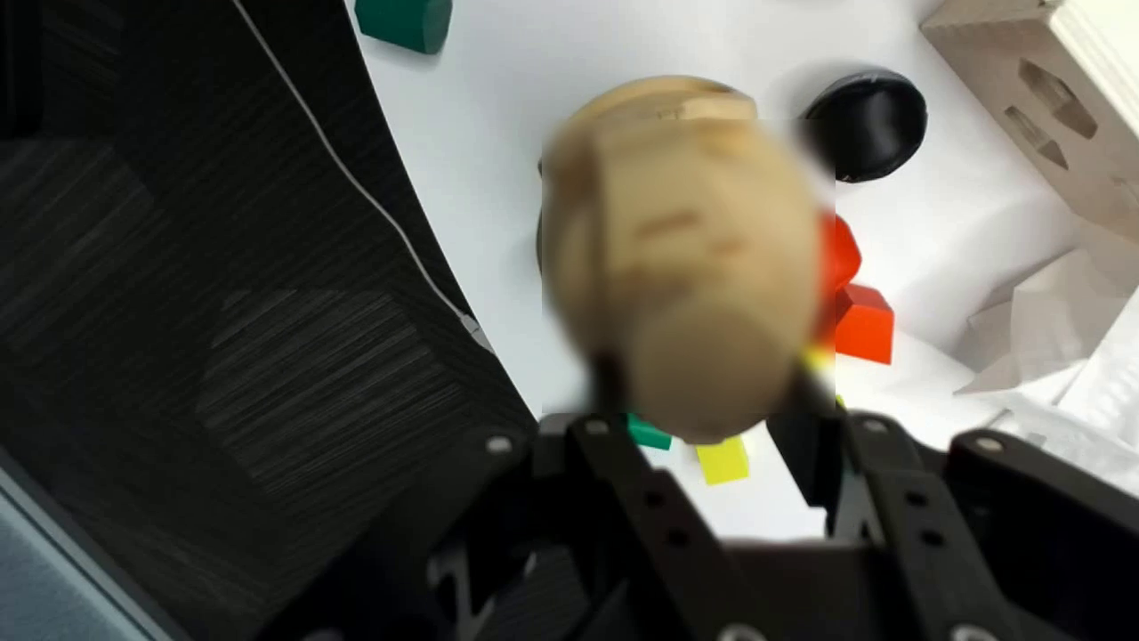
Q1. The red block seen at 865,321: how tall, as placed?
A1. 3.6 centimeters.

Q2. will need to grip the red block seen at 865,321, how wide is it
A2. 3.1 centimeters.

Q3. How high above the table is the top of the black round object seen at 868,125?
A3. 4.0 centimeters.

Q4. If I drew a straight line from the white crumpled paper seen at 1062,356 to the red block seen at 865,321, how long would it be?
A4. 9.4 centimeters.

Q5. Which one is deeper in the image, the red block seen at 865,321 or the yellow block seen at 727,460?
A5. The yellow block.

